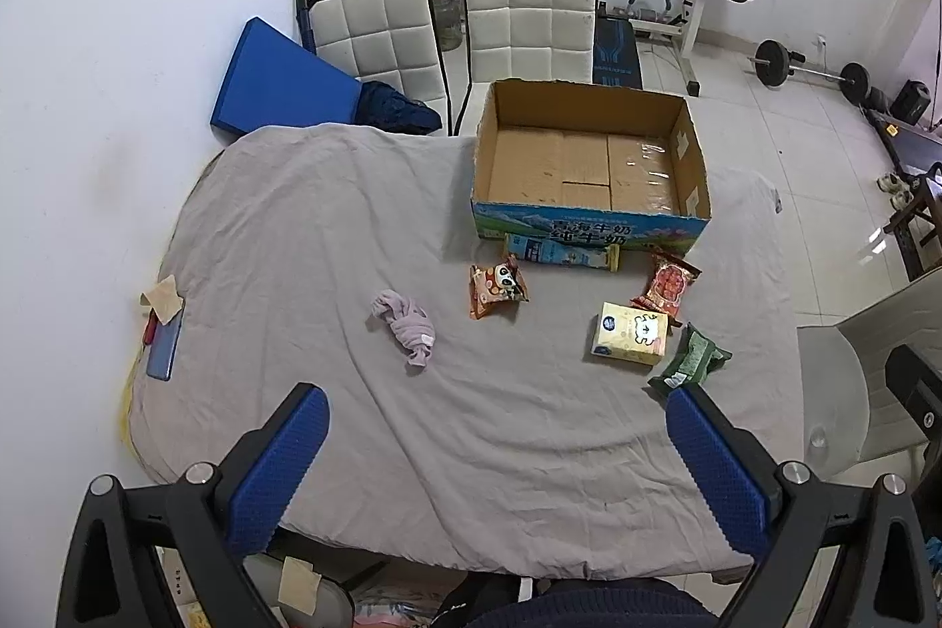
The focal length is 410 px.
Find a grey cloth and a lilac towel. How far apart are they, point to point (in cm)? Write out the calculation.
Grey cloth: at (528, 454), depth: about 47.6 cm
Lilac towel: at (406, 318), depth: about 53.4 cm
Offset across the image: about 23.1 cm
Depth offset = 53.4 - 47.6 = 5.8 cm
Straight-line distance = sqrt(offset across the image^2 + depth offset^2) = sqrt(23.1^2 + 5.8^2) = 23.8 cm
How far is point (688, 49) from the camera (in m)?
1.830
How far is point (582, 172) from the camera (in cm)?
66.0
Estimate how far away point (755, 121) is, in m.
1.703
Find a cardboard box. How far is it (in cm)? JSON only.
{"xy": [577, 165], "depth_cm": 66.7}
